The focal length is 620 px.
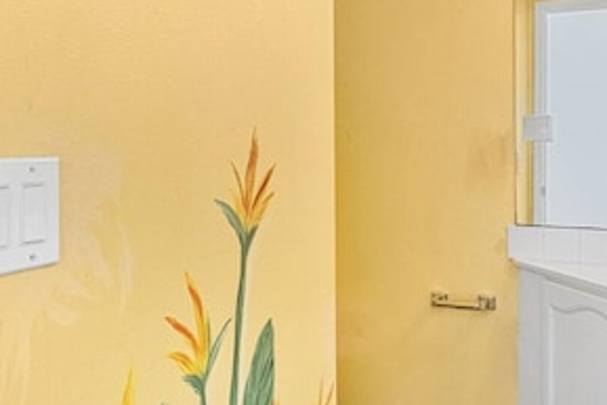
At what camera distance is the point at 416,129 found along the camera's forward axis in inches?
93.8

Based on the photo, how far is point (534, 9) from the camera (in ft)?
7.13

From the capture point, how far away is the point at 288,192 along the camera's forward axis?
1.09 metres

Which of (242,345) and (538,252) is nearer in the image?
(242,345)

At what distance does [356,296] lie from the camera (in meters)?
2.57

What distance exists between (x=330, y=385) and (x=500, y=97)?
1357mm

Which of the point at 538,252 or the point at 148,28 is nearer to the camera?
the point at 148,28

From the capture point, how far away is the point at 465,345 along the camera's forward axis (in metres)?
2.35

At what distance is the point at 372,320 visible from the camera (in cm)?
255

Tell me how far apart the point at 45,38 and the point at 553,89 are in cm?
195

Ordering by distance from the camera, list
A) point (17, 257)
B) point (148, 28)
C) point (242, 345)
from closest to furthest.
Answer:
point (17, 257)
point (148, 28)
point (242, 345)

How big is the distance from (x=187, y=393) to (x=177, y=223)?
0.77 ft

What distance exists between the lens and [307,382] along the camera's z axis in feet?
3.89

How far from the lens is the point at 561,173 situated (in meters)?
2.18

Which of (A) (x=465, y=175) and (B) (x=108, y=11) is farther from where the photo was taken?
(A) (x=465, y=175)

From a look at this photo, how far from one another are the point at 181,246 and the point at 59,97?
0.89ft

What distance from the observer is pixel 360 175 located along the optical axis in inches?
99.4

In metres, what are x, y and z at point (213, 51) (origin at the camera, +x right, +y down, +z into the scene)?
(-0.13, -0.22, 0.88)

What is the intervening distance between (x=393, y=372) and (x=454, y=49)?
1281 mm

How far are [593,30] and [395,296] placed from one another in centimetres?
123

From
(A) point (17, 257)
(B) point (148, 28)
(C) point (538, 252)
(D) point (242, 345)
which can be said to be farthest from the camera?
(C) point (538, 252)

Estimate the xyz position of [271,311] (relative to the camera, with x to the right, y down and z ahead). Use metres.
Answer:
(-0.05, 0.18, 1.06)

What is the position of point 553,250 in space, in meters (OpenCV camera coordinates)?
(0.87, 0.16, 2.17)
